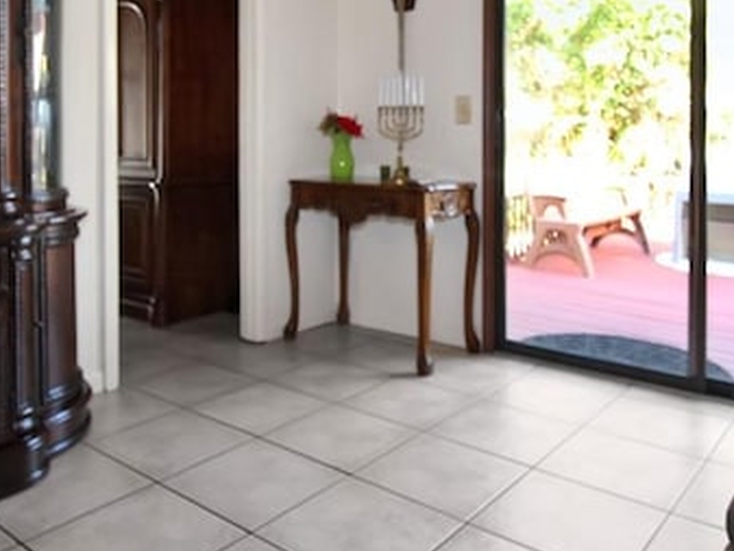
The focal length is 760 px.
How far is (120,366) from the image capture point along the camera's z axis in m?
3.65

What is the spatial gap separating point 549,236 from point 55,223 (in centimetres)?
236

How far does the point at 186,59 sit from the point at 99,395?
6.81 feet

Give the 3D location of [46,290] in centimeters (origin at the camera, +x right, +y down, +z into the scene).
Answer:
(-109, 5, 254)

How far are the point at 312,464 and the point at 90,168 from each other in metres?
1.57

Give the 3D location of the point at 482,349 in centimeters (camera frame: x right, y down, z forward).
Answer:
(58, 37, 393)

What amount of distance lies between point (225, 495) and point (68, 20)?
1.97 m

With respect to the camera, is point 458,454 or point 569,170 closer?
point 458,454

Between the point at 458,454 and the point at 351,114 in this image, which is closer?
the point at 458,454

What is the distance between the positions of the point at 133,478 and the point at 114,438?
360 millimetres

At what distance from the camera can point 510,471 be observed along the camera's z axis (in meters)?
2.56

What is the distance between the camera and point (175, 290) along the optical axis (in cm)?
452

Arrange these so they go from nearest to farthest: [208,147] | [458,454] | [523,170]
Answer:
[458,454] → [523,170] → [208,147]

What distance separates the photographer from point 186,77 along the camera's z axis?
433 centimetres

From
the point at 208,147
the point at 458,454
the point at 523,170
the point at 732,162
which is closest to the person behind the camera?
the point at 458,454

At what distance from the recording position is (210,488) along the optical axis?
2400 mm

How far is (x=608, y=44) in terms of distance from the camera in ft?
11.3

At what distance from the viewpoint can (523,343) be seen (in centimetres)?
390

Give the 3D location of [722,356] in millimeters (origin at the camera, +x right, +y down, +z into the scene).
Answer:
(1537, 342, 3395)

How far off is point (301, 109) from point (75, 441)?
2.18 m

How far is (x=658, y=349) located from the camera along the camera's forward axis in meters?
3.59

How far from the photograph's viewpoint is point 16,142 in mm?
2354
